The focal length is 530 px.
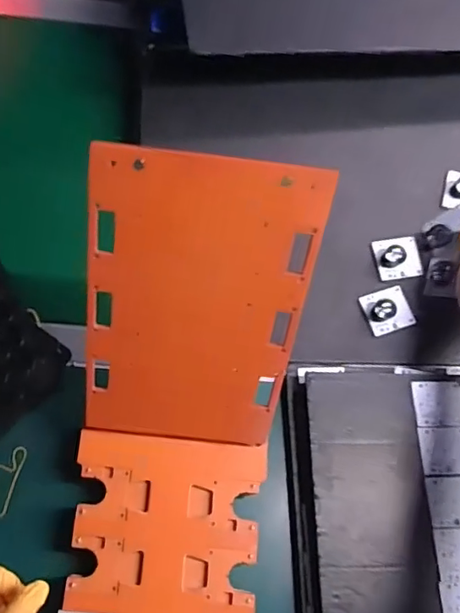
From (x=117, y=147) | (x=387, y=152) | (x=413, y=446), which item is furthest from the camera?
(x=387, y=152)

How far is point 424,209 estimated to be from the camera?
0.689 meters

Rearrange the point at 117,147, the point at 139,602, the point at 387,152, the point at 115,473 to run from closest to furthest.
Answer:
the point at 117,147, the point at 139,602, the point at 115,473, the point at 387,152

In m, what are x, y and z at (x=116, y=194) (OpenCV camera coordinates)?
(-0.077, -0.074, 0.363)

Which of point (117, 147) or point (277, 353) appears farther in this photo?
point (277, 353)

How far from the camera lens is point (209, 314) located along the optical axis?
0.411m

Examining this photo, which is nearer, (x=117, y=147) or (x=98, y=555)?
(x=117, y=147)

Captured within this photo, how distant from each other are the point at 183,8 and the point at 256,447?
1.485 feet

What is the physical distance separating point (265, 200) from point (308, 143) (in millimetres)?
364

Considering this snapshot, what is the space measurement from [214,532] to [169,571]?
51 millimetres

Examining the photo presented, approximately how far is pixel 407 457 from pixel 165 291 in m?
0.280

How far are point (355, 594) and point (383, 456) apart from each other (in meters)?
0.127

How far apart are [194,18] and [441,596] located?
60.1 centimetres

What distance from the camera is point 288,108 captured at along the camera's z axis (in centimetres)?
69.5

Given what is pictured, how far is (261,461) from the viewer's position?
469 millimetres

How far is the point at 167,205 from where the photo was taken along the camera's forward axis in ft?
1.225

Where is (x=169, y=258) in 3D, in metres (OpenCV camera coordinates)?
(-0.045, -0.034, 0.391)

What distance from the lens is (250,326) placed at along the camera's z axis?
41.2cm

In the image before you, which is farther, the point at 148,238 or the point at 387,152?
the point at 387,152

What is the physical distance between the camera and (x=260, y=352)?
422 mm

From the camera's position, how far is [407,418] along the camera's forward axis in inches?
20.28

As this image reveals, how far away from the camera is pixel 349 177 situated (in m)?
0.714

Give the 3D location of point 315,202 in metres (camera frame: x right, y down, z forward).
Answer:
(0.055, -0.066, 0.373)
